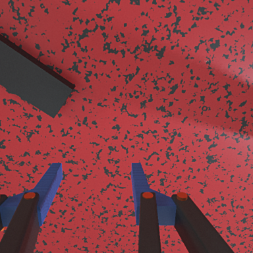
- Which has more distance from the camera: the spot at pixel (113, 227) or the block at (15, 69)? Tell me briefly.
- The more distant is the spot at pixel (113, 227).
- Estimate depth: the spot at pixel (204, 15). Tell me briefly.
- Maybe 22.9 cm.
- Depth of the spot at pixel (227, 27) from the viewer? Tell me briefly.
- Around 23.3 cm.
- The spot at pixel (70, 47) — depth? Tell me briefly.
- Roughly 23.4 cm from the viewpoint.
